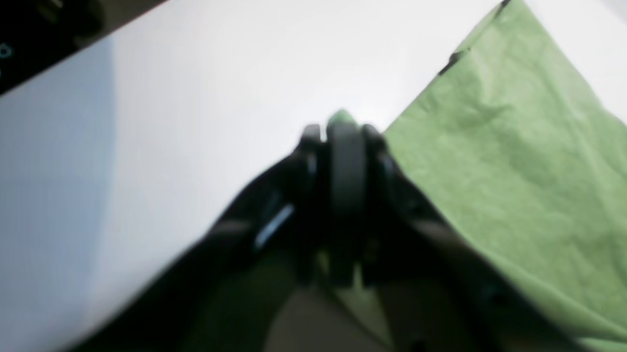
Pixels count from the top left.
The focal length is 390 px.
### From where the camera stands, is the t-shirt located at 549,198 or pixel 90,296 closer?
Pixel 90,296

